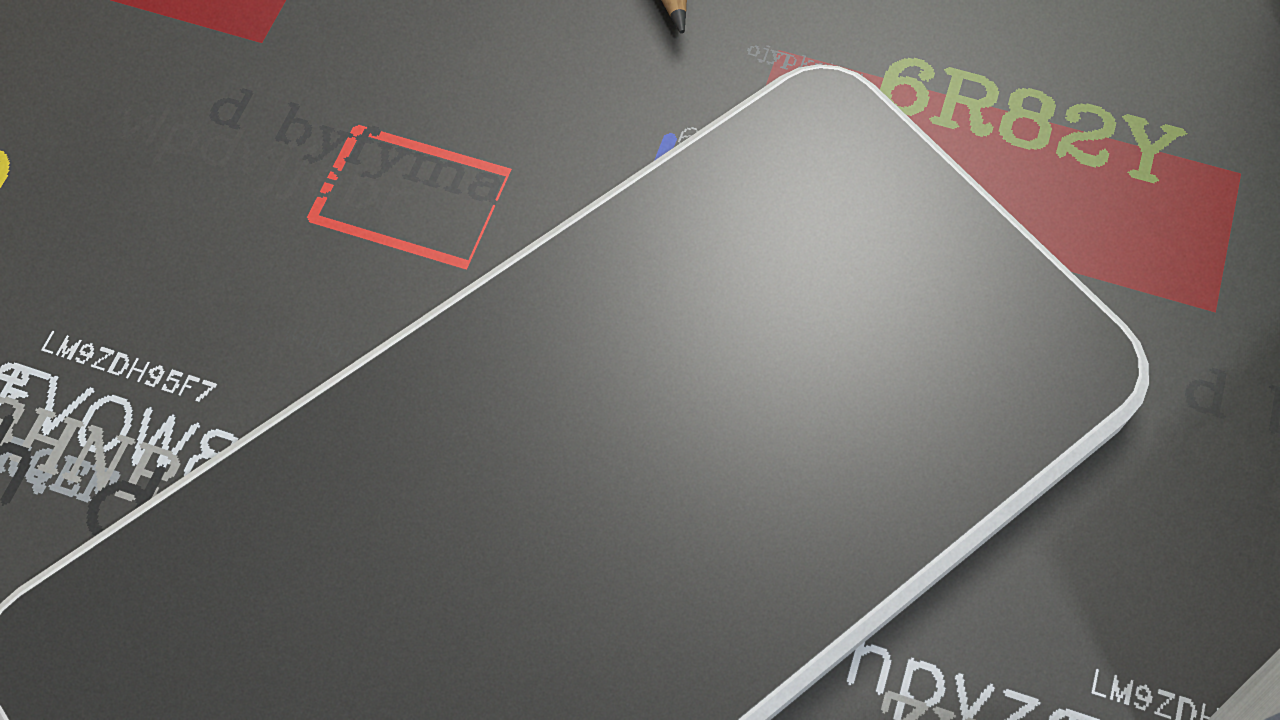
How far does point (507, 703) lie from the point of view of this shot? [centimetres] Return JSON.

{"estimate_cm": 17.7}

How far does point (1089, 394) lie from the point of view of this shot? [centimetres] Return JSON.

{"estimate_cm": 19.5}

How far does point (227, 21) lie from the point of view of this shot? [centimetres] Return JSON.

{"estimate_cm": 23.4}

